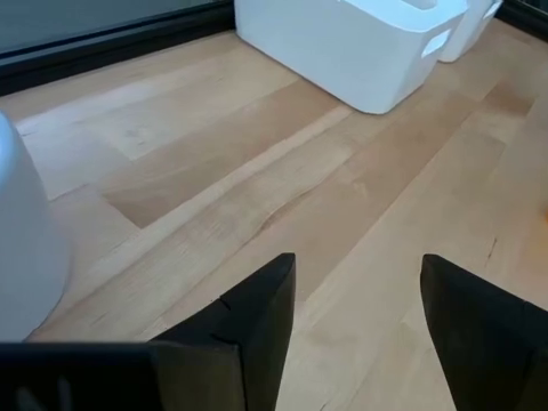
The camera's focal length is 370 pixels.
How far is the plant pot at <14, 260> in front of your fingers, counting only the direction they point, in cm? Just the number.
1.9
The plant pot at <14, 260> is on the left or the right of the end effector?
left
